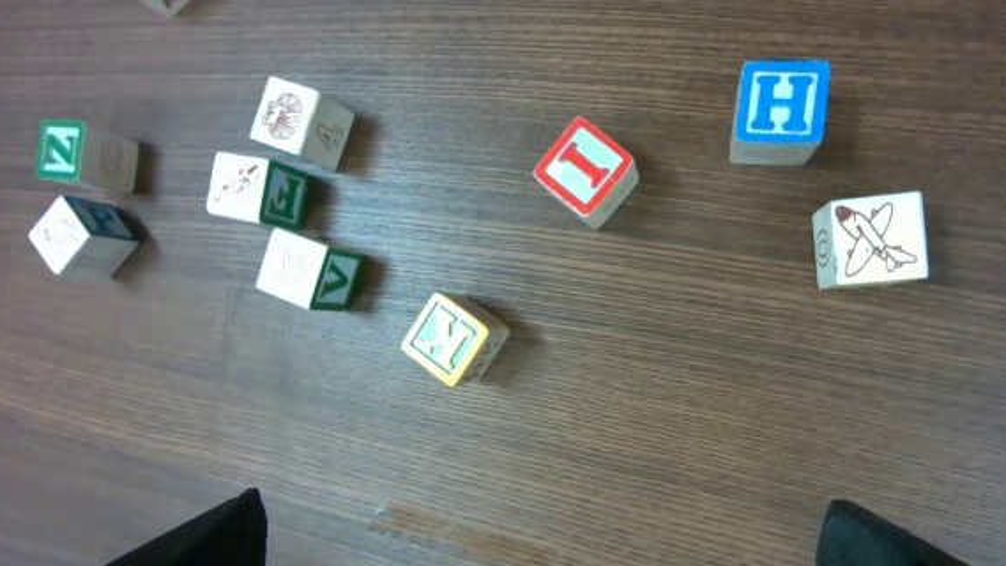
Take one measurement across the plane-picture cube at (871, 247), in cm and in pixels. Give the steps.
Physical size ≈ 3.1 cm
Edges: (867, 197), (874, 283)
Size in the image = √((874 − 867)² + (283 − 197)²) = 86 px
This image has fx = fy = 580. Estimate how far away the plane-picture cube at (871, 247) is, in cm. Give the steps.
Depth = focal length × physical size / size in the image = 580 × 3.1 / 86 = 20.9 cm
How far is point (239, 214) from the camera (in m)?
0.266
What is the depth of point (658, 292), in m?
0.247
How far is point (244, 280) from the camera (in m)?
0.298
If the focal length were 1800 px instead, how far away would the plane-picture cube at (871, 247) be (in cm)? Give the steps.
Depth = focal length × physical size / size in the image = 1800 × 3.1 / 86 = 64.9 cm
